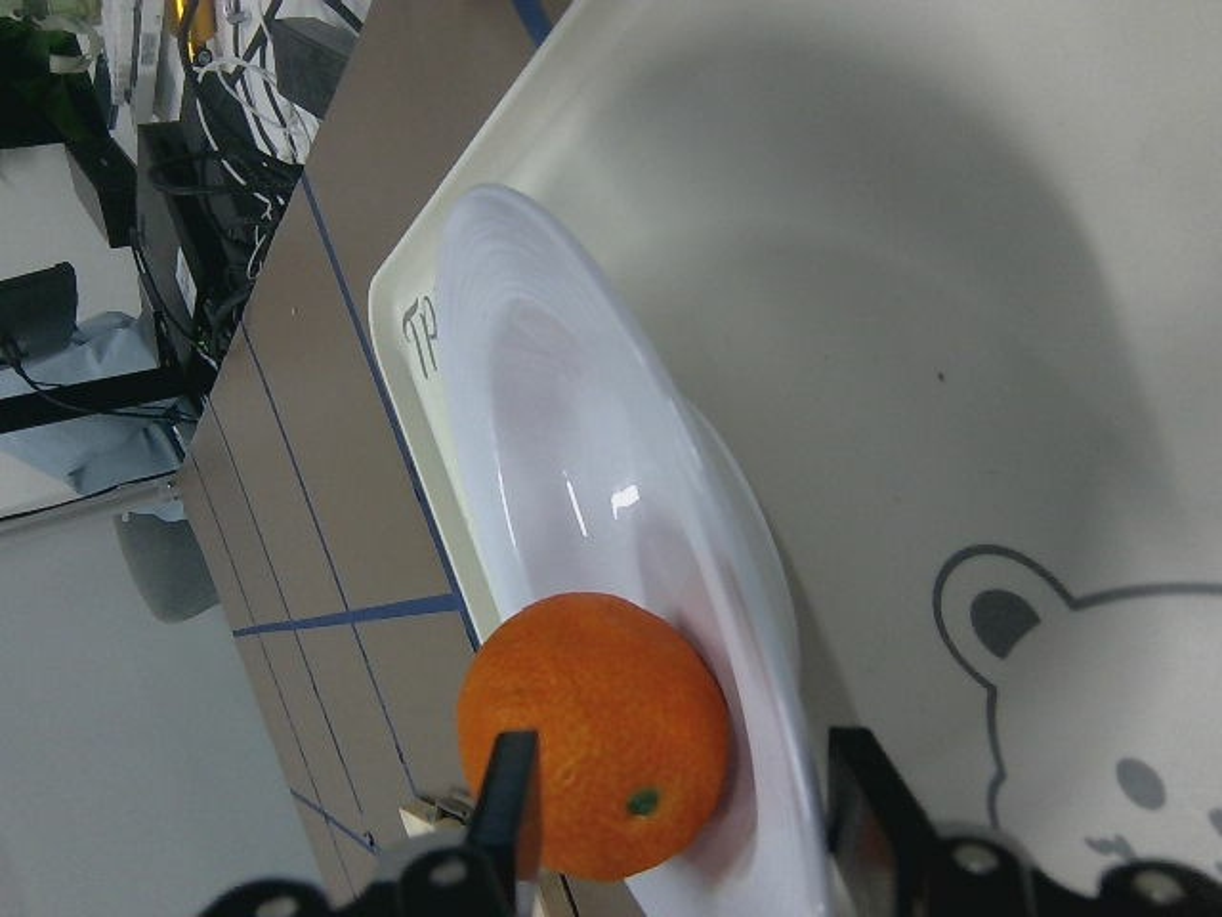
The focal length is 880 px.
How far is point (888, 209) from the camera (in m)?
0.178
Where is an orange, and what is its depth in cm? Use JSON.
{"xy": [587, 669], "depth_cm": 19.3}
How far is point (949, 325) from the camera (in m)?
0.175
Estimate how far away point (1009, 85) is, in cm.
15.1
